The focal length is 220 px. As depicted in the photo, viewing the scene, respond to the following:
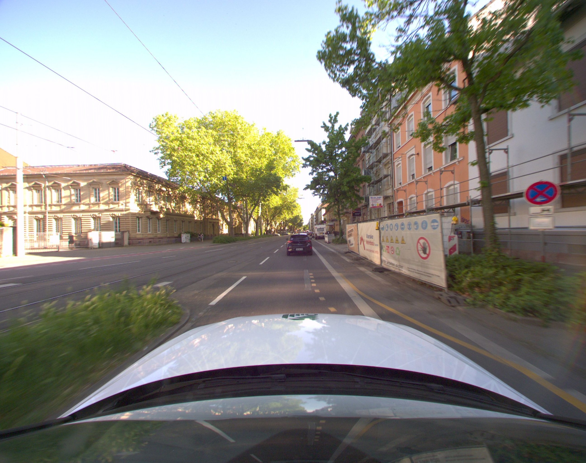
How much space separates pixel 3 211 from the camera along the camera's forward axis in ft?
101

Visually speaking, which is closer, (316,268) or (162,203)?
(316,268)

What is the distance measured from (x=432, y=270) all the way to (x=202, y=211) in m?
53.6

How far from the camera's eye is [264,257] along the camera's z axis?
1396 centimetres

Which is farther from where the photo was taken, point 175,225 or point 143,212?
point 175,225

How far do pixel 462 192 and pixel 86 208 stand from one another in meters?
42.5

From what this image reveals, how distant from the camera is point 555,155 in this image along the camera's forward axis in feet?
24.6

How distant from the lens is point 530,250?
832 cm

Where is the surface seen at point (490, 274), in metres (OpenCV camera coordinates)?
(4.25, 0.95, 4.81)

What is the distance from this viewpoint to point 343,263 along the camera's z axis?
10.6 meters

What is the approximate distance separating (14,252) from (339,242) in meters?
29.1

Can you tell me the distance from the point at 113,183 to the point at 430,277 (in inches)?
1517

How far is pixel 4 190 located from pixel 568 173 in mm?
55064

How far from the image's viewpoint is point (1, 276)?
365 inches

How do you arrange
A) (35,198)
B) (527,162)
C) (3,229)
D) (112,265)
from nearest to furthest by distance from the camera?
1. (527,162)
2. (112,265)
3. (3,229)
4. (35,198)

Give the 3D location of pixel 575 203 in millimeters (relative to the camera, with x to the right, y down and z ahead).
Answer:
(8875, -842, 6979)

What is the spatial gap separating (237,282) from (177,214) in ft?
135

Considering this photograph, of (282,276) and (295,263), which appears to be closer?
(282,276)

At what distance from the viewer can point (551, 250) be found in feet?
25.3

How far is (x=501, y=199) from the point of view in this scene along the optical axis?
28.9 feet

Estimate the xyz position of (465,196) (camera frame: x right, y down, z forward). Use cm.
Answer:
(900, -178, 1172)

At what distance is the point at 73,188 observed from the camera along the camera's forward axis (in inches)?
1203

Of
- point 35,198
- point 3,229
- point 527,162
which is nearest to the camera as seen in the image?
point 527,162
